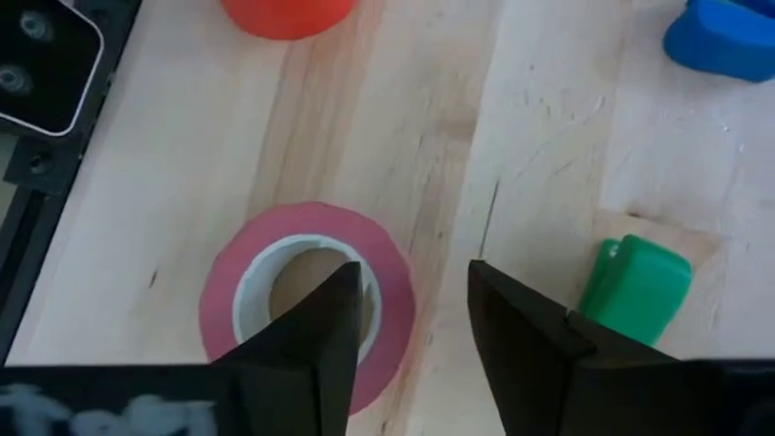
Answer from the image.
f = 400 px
<question>Moving the small blue block near column 719, row 36 horizontally to reach the tape near column 294, row 229: right or left?</question>
<answer>left</answer>
<question>Considering only the image's vertical axis, to reach the tape near column 294, row 229, which way does the small blue block near column 719, row 36 need to move?</question>
<answer>down</answer>
